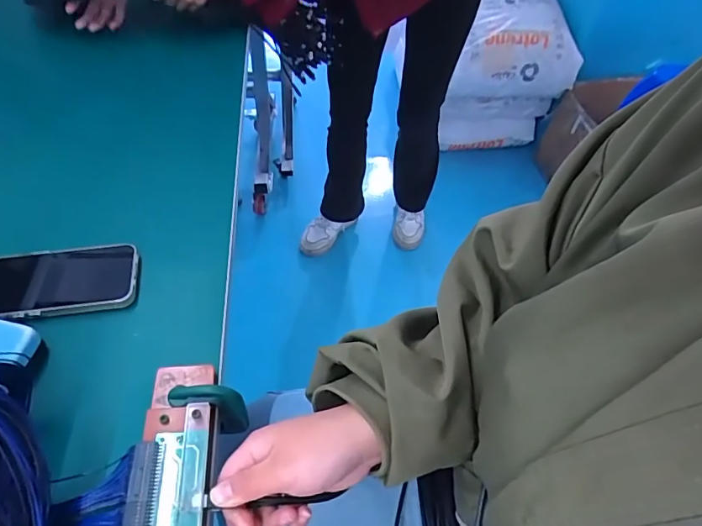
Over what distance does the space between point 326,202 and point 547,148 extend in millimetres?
753

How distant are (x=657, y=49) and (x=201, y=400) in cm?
181.4

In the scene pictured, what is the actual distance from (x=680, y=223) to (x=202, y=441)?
1.056ft

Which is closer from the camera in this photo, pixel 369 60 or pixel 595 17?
pixel 369 60

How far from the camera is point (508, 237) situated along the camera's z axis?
39.2cm

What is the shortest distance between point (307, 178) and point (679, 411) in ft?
4.52

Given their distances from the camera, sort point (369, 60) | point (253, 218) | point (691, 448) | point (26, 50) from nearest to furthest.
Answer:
point (691, 448), point (26, 50), point (369, 60), point (253, 218)

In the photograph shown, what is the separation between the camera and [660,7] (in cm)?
157.1

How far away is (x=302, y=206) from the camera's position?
1489 millimetres

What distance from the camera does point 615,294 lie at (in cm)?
23.1

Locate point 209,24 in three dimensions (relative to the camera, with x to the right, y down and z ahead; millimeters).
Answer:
(-229, -384, 757)

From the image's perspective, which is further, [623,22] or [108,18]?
[623,22]

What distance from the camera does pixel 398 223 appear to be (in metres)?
1.47

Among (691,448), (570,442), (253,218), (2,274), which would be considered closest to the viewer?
(691,448)

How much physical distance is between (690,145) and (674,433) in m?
0.13

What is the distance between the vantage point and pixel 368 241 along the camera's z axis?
4.940 feet

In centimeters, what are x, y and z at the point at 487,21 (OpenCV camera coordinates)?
(41.3, -74.3, 151.7)

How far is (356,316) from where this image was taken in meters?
1.41

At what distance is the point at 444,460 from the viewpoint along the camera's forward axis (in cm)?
35.0

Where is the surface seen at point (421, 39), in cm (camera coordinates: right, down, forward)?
(14.3, -46.5, 101.2)

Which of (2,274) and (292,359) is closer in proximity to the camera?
(2,274)

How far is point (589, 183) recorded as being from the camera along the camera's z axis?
31.8cm

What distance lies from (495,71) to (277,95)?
2.305 feet
